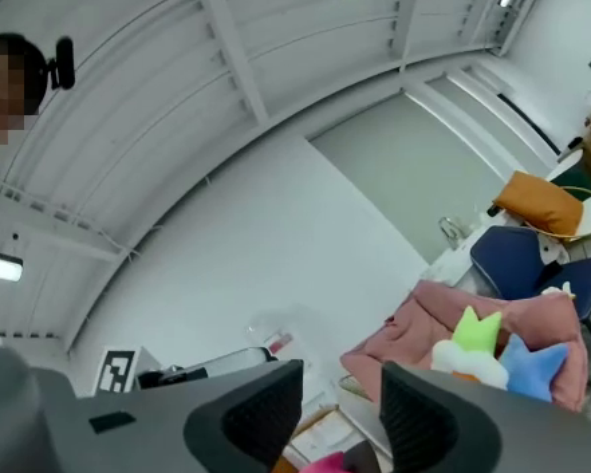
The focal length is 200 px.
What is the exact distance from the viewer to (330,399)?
0.889 metres

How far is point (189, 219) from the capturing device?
6.072 feet

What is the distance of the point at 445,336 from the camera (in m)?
0.682

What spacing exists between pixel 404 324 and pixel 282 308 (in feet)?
2.831

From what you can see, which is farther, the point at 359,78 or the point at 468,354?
the point at 359,78

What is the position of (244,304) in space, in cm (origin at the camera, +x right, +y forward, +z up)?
(-39.1, 146.5, -49.7)

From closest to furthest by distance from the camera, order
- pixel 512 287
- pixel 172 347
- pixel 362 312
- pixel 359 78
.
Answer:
1. pixel 512 287
2. pixel 362 312
3. pixel 172 347
4. pixel 359 78

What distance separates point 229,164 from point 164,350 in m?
1.780

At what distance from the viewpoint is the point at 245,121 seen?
1838 millimetres

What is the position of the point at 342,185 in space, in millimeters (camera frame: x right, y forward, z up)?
(373, 1623, 425)

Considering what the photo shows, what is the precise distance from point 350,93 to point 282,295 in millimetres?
2167

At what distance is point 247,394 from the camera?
0.068 m

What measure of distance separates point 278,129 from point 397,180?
1.250m

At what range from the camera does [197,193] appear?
1.931 meters

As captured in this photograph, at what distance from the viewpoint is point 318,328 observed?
1289 millimetres

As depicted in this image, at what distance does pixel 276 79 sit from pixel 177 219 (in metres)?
1.551

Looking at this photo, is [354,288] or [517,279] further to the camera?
[354,288]

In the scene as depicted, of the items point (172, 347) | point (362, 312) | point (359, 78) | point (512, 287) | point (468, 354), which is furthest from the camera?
point (359, 78)

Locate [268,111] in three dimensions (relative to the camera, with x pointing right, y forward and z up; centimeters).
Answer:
(-28.2, 180.7, 116.1)

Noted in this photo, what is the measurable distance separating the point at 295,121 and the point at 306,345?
2014 millimetres

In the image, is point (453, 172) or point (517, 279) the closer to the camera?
point (517, 279)

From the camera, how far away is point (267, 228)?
162.6 centimetres

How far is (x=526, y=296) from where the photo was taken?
0.538m
